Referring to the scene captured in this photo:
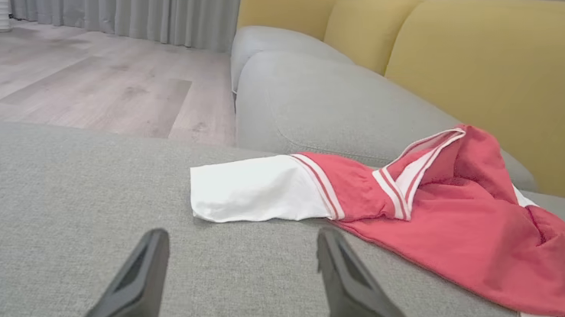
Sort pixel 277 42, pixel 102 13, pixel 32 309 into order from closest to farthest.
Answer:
pixel 32 309 < pixel 277 42 < pixel 102 13

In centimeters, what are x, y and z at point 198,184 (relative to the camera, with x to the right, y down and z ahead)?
(-7.1, 2.2, 31.1)

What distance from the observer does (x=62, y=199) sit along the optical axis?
287 millimetres

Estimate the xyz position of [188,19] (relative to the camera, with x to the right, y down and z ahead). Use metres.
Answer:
(-0.882, -1.290, 3.580)

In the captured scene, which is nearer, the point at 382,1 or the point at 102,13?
the point at 382,1

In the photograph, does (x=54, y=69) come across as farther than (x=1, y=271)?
Yes

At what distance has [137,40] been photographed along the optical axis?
3462mm

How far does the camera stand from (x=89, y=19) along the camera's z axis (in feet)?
11.376

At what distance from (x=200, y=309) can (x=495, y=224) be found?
26.1 cm

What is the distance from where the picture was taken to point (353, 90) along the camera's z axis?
1046 mm

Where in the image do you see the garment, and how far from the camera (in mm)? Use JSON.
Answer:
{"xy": [462, 223], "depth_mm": 339}

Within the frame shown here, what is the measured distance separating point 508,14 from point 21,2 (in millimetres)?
3896

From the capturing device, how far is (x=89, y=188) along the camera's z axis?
31.0cm

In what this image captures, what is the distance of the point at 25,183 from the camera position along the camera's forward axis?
300mm

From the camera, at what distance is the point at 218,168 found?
0.325 m

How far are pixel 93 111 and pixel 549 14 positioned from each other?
1.553 metres

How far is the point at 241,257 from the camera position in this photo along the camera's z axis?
0.265m

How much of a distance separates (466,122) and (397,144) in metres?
0.489
